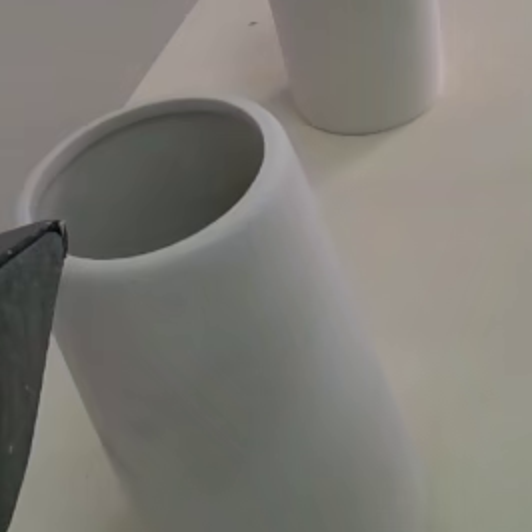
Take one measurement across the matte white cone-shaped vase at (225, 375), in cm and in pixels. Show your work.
True size ≈ 6.6 cm
Edges: (95, 428), (353, 325)
Size in the image = sqrt((353 - 95)^2 + (428 - 325)^2) = 278 px
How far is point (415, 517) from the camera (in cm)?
22.6
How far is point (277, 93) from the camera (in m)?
0.426
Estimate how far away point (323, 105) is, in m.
0.373
